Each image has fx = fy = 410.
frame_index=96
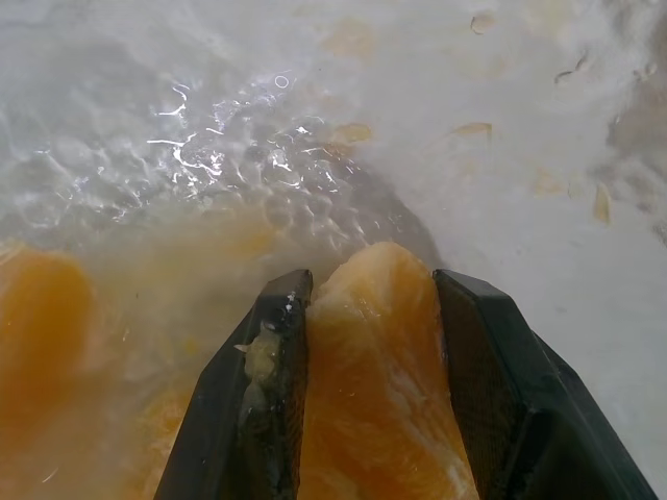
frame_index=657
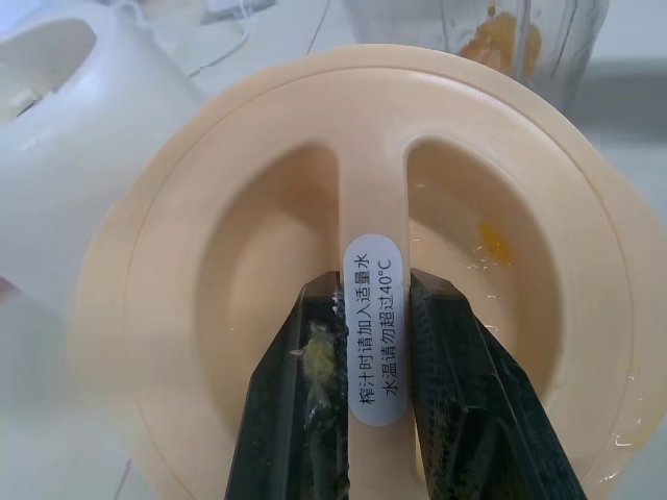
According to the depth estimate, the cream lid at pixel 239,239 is 0.110 m from the camera.
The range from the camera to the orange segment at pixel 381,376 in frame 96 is 0.084 m.
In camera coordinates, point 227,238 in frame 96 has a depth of 0.105 m.
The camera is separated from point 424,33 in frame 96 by 0.133 m.
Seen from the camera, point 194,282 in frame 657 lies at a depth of 0.100 m.
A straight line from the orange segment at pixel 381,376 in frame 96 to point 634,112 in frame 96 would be 0.126 m long.
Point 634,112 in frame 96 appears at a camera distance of 0.135 m.
